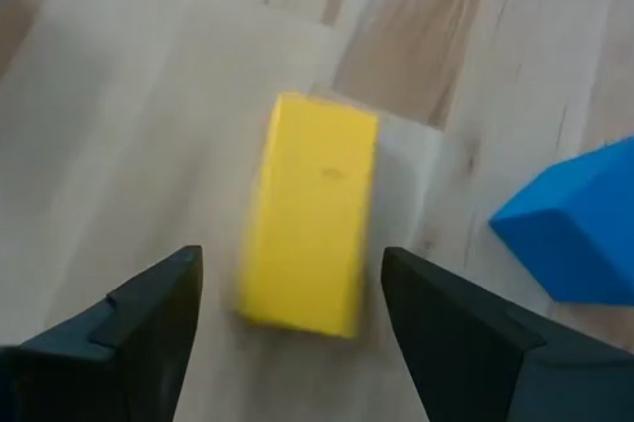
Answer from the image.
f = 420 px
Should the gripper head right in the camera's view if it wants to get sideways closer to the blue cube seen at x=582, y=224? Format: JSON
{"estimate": "yes"}
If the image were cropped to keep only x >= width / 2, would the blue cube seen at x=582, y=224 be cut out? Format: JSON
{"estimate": "no"}
